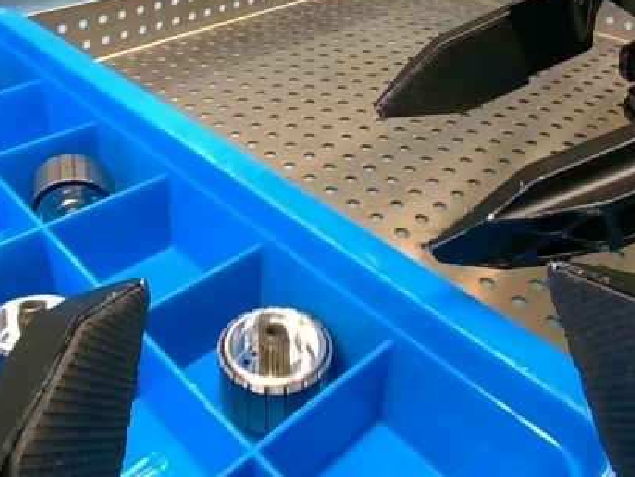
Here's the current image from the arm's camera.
In this image, the depth of pixel (101, 313) is roughly 8.5 cm.
The real-world distance between pixel (589, 2) and pixel (25, 129) is approximately 24.6 cm.
A string stretched from pixel (173, 114) to pixel (227, 382) would measure 10.8 cm.
The camera is separated from pixel (288, 163) by 31.9 cm.
